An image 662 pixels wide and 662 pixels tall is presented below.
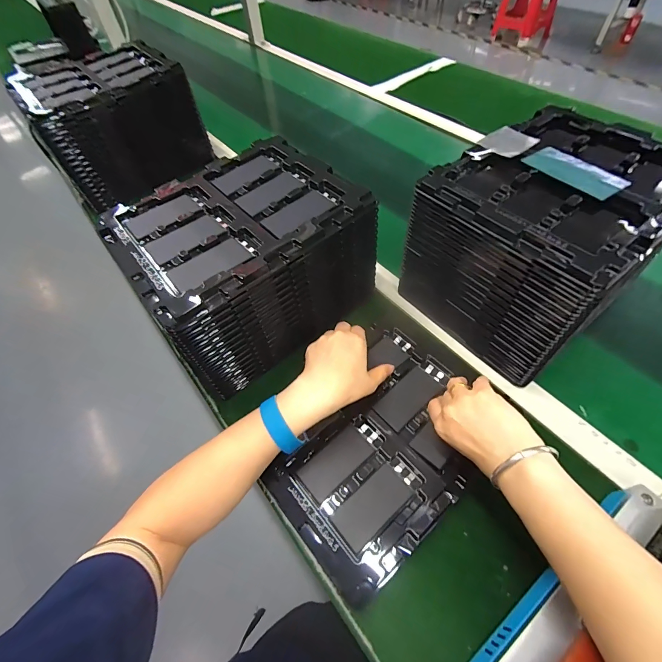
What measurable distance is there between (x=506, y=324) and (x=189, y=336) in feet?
1.147

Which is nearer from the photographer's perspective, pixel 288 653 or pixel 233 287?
pixel 233 287

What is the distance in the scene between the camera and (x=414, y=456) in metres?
0.389

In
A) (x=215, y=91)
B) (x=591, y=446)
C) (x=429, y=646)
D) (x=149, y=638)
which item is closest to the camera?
(x=149, y=638)

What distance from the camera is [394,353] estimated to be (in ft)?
1.535

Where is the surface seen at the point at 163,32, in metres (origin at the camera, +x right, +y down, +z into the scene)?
(-0.553, -0.983, 1.148)

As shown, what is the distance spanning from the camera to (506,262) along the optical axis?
14.03 inches

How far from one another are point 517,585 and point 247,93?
1689 mm

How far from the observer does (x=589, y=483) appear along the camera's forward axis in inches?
14.67

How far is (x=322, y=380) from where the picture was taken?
36.5 centimetres

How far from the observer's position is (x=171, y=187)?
458 mm

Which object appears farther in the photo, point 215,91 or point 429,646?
point 215,91

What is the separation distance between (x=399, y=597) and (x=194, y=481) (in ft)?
0.739

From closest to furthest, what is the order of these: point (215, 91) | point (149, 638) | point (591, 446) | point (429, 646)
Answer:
point (149, 638) → point (429, 646) → point (591, 446) → point (215, 91)

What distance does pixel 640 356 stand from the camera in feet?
1.549

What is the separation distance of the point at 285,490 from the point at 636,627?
28.2 cm

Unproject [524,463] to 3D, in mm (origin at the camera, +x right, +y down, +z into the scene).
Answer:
(150, 102, 270)

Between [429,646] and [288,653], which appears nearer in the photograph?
[429,646]

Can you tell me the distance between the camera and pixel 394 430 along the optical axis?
0.408 meters

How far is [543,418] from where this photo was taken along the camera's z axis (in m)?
0.417

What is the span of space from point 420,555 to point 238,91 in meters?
1.635

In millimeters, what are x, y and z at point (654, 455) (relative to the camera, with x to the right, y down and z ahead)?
(364, 140, 392)

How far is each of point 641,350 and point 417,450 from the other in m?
0.355
